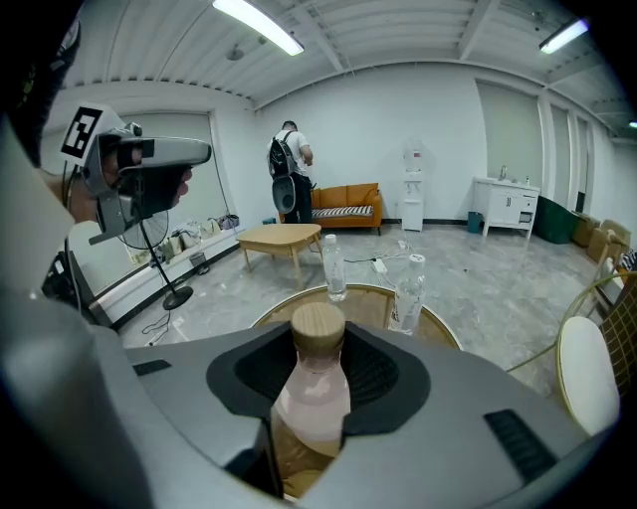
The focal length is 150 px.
Checking: how far is the container seen at 317,389 from the point at 337,260? Reply in plain English.
Answer:
Straight-line distance, the container seen at 317,389 to the point at 337,260: 0.36 m.
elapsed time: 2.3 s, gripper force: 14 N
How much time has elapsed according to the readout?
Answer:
2.3 s
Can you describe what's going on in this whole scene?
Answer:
A gripper is positioned around a bottle with a wooden-looking stopper, above a round table that also holds clear plastic bottles. Beyond it is a bright room with a shiny grey floor, a wooden table, an orange sofa and a white cabinet with a tap. A person with a backpack stands near the sofa, and someone's hand holds another handheld device on the left.
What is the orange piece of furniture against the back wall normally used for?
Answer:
Sitting or lounging
The point at 379,248 from the point at 411,125, distance? Reply in plain English.
Answer:
The Euclidean distance from the point at 379,248 to the point at 411,125 measures 1.97 m.
From where this photo was taken, how far away is the container seen at 317,389? Reply in plain English.
Answer:
The container seen at 317,389 is at a depth of 0.31 m.
